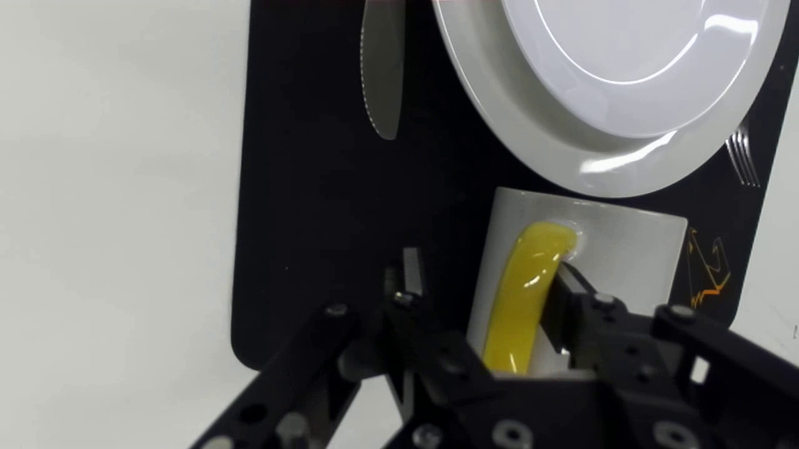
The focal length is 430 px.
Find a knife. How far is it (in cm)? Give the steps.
Pixel: (382, 75)
Edge pixels: (360, 68), (403, 70)
Apparent size = √((403 − 360)² + (70 − 68)²) = 43 px
Physical size ≈ 2.1 cm
Depth = focal length × physical size ÷ apparent size = 430 × 2.1 ÷ 43 = 21.0 cm
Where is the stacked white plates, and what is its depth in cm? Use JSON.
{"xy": [542, 118], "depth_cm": 20.7}
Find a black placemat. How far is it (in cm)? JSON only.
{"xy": [324, 187], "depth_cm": 19.8}
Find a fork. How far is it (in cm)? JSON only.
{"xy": [741, 156], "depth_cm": 29.6}
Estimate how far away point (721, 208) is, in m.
0.31
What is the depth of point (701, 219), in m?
0.30
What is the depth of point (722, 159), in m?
0.29
